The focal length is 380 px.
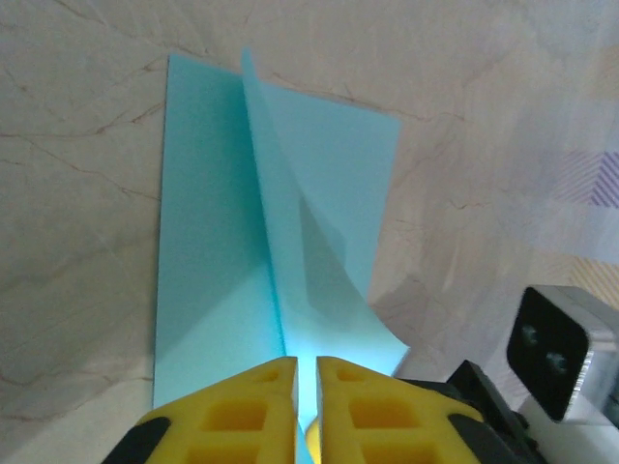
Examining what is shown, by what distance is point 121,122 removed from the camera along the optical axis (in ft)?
0.287

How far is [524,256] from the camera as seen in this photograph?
1.189 feet

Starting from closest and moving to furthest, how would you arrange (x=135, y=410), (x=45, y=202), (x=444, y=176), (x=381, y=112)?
(x=45, y=202), (x=135, y=410), (x=381, y=112), (x=444, y=176)

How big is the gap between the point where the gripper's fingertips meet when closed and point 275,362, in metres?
0.012

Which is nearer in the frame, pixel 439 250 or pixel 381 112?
pixel 381 112

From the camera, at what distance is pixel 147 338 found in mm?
104

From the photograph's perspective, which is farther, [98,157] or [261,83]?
[261,83]

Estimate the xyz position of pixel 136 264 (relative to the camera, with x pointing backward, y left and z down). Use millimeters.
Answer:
(-97, 43, 8)

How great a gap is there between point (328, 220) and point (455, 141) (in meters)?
0.106

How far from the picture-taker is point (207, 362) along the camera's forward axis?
0.120 metres

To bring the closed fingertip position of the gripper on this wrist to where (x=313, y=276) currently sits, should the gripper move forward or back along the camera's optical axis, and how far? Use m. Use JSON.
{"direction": "forward", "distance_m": 0.048}

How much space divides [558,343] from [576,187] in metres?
0.414

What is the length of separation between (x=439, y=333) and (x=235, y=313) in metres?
0.175

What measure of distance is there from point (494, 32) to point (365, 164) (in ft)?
0.437

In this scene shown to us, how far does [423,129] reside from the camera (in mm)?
181

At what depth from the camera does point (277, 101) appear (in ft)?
0.385

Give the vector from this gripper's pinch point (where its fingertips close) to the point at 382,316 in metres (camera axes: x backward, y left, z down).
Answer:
(-0.100, -0.039, 0.007)

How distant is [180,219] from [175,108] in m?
0.029

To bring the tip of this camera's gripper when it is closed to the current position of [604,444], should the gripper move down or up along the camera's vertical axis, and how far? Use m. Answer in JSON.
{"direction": "down", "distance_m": 0.041}

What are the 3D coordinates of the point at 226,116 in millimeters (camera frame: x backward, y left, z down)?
(-106, 22, -33)

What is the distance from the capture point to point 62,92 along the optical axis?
0.078 meters

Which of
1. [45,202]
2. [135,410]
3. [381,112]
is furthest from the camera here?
[381,112]

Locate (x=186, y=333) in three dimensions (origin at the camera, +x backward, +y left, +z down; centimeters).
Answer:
(-11.3, 3.5, 3.0)

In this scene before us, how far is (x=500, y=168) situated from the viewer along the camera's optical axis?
0.266m

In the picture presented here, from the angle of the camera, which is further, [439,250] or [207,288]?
[439,250]

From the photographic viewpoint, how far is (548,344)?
0.150m
